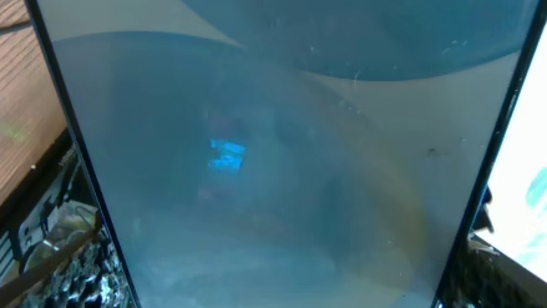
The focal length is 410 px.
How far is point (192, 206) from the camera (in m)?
0.078
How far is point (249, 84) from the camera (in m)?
0.066
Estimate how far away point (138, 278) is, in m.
0.090
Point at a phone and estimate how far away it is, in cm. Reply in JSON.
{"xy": [289, 51], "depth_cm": 6.3}
